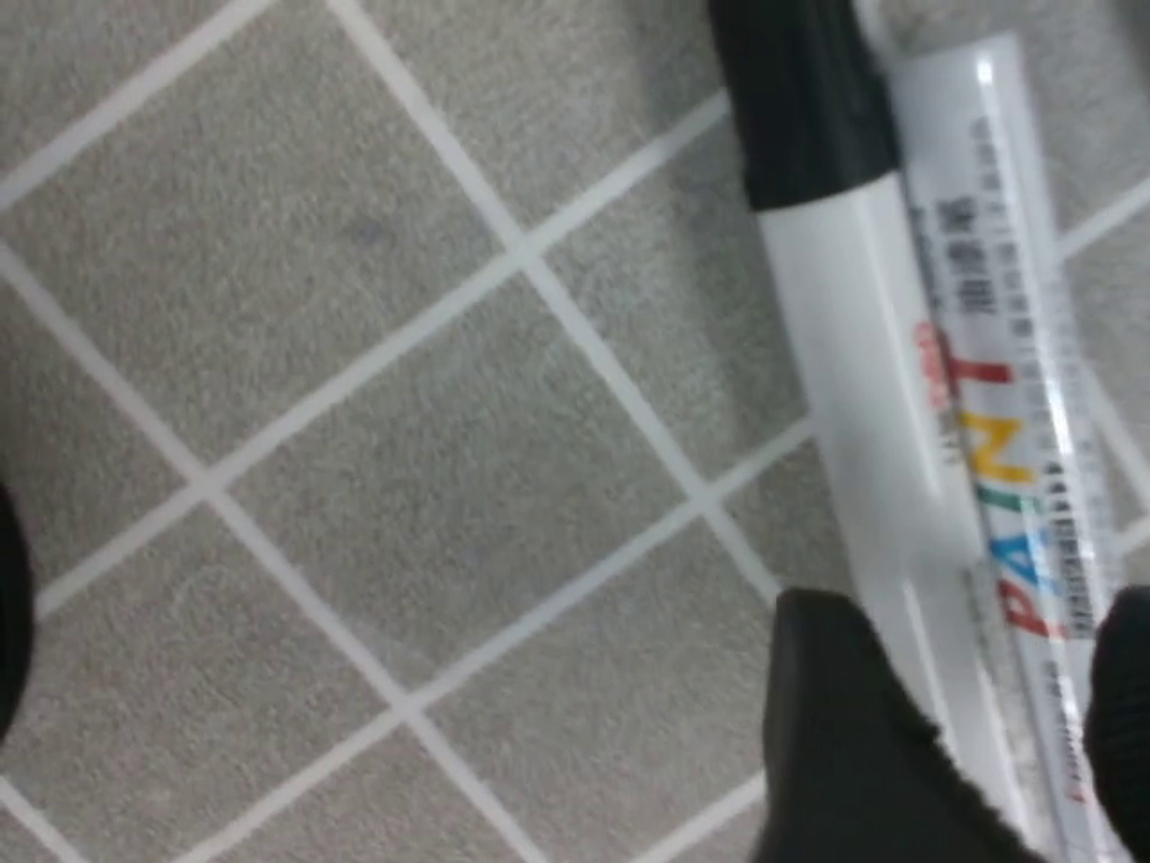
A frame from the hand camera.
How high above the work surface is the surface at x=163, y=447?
Roughly 0.0cm
